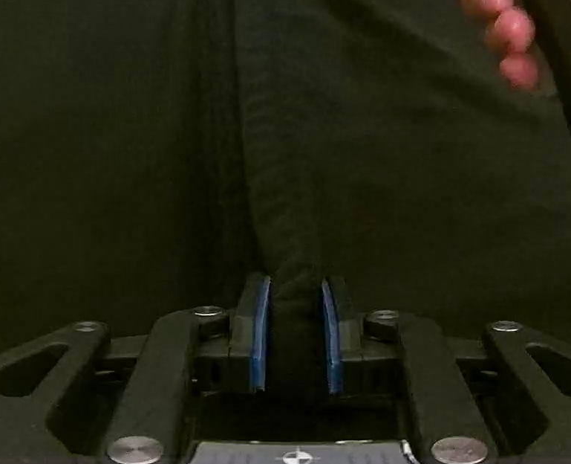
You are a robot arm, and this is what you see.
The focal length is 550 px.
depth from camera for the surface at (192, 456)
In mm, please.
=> The surface at (192, 456) sits about 66 mm away.
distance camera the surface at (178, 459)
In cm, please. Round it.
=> The surface at (178, 459) sits about 7 cm away.
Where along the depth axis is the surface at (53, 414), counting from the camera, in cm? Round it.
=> Somewhere near 7 cm.
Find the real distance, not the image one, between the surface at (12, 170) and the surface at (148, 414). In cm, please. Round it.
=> Close to 13 cm.
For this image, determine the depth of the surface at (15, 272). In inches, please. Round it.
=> It's 7 in away.
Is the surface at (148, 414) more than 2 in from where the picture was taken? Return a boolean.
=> True
